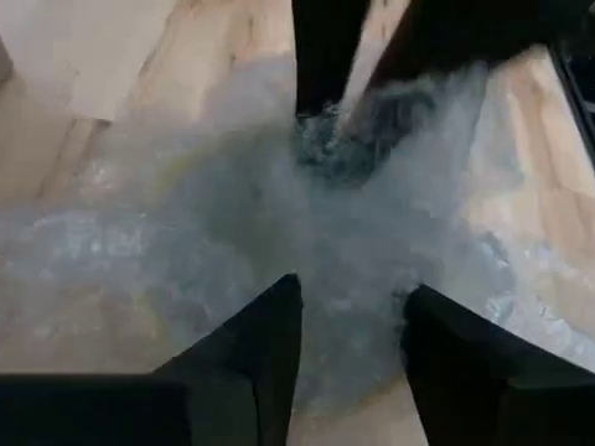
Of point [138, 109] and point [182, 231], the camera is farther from point [138, 109].
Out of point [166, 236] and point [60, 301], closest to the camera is point [60, 301].
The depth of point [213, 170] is 24.2 cm.
